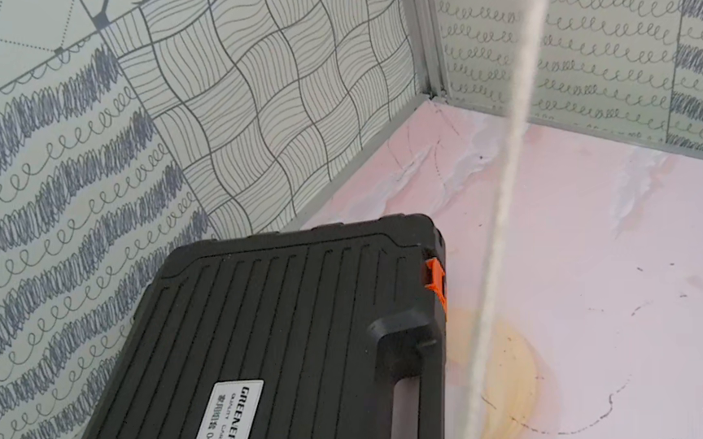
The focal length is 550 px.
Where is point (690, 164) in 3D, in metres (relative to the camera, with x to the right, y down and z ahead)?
(0.365, -0.055, 0.553)

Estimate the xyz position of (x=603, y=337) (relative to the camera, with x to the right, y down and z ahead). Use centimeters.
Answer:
(21.6, 9.5, 44.0)

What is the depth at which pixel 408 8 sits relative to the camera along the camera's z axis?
0.77 m

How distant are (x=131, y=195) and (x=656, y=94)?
0.58 metres

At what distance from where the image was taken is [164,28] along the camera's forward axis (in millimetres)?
529

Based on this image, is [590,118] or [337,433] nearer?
[337,433]

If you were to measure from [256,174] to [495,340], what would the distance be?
323 mm

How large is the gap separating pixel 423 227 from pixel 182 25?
280 millimetres

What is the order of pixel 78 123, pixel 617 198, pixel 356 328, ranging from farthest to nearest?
pixel 617 198
pixel 78 123
pixel 356 328

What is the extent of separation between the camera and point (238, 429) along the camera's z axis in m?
0.39

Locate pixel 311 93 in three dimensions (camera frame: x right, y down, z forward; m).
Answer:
(-0.043, -0.138, 0.675)

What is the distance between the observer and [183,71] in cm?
55.1

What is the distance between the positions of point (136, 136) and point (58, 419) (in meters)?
0.26

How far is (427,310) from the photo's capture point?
42.5cm

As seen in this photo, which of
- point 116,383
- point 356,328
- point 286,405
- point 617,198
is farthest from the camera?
point 617,198

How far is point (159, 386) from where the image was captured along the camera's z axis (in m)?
0.45

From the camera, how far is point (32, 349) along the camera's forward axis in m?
0.51

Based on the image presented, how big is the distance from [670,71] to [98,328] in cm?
65.5

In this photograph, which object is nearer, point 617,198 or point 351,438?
point 351,438

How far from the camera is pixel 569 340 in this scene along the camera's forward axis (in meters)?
0.45

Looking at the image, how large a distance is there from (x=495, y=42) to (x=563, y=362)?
0.45 meters

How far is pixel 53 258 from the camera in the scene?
0.50 metres

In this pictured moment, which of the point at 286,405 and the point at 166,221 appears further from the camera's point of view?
the point at 166,221
